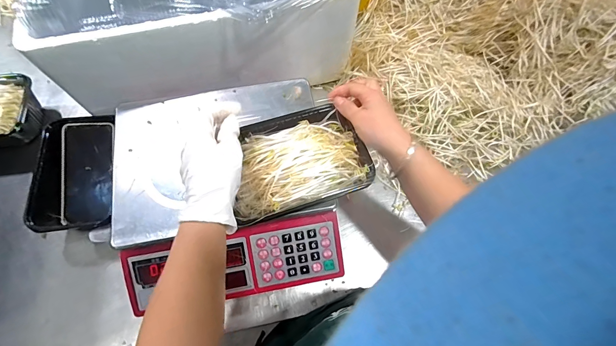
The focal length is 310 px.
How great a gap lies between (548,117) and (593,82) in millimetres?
114

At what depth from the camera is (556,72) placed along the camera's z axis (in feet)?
1.995

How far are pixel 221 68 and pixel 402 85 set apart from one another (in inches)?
13.57

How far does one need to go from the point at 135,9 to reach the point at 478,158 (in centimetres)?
60.6

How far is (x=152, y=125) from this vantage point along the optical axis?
0.452 m

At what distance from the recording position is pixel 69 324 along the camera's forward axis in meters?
0.449

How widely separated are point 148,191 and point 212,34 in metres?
0.239

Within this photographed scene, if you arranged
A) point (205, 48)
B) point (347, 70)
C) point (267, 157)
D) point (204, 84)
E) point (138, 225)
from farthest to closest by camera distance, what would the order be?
point (347, 70) → point (204, 84) → point (205, 48) → point (138, 225) → point (267, 157)

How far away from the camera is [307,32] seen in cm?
48.6

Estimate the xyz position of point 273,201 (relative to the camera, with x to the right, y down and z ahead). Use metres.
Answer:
(-0.039, 0.032, 0.349)

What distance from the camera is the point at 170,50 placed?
44.1cm

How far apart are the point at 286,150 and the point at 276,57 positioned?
22.7cm

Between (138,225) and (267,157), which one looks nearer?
(267,157)

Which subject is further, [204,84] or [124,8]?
[204,84]

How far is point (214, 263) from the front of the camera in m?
0.302

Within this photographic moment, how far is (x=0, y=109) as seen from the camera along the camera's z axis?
0.504 m

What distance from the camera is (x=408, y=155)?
1.137ft

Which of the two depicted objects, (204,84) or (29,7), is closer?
(29,7)

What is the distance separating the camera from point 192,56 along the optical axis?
46.1 centimetres

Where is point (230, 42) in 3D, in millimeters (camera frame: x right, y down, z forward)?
(-116, -197, 460)

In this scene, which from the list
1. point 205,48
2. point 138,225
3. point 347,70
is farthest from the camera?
point 347,70

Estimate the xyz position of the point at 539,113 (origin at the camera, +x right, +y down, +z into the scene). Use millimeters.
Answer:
(462, -118, 604)

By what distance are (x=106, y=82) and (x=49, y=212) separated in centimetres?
21.3
